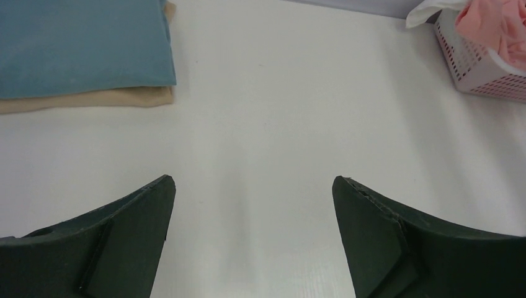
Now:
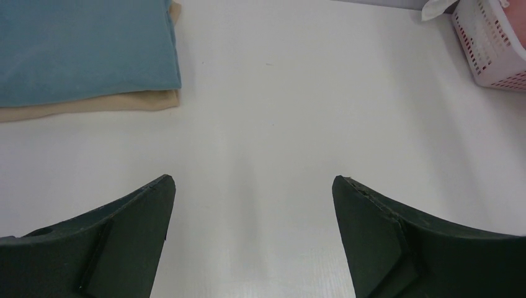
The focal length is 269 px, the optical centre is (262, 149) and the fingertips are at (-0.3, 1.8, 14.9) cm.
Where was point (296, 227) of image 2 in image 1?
[287, 226]
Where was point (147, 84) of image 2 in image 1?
[143, 80]
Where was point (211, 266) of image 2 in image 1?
[201, 264]
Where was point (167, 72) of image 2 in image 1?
[162, 69]
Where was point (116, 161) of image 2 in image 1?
[108, 157]
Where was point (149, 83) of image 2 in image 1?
[144, 79]
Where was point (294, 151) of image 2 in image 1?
[288, 152]
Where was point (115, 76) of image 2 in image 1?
[111, 71]
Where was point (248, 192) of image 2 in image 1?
[240, 191]
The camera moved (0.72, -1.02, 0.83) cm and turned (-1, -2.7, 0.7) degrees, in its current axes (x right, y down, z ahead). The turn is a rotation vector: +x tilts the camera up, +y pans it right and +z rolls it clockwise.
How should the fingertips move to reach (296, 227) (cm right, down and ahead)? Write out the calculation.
Match in image 1: (287, 226)
Lens distortion: small
Corrected for the turn = (287, 226) rotated by (1, 2.7, -0.7) degrees = (301, 221)
Parallax in y = 221 − 227 = -6 px, too small to triangulate
Depth ≈ 34.3 cm
Right of the camera = (x − centre x) × depth / focal length = (296 − 262) × 34.3 / 269 = 4.3 cm
Down from the camera = (y − centre y) × depth / focal length = (227 − 149) × 34.3 / 269 = 9.9 cm
From the fingertips = (right, down, depth) − fingertips = (4.3, 9.9, 34.3) − (-0.3, 1.8, 14.9) = (4.6, 8.1, 19.4) cm
Between the fingers? no
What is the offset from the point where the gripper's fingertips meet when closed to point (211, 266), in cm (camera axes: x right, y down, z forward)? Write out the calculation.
Match in image 1: (201, 264)
Lens distortion: small
Corrected for the turn = (201, 264) rotated by (1, 2.7, -0.7) degrees = (216, 258)
Parallax in y = 258 − 266 = -8 px, too small to triangulate
Depth ≈ 30.9 cm
Right of the camera ≈ -6.0 cm
Down from the camera ≈ 13.5 cm
From the fingertips = (right, down, depth) − fingertips = (-6.0, 13.5, 30.9) − (-0.3, 1.8, 14.9) = (-5.7, 11.7, 16.0) cm
Between the fingers? no
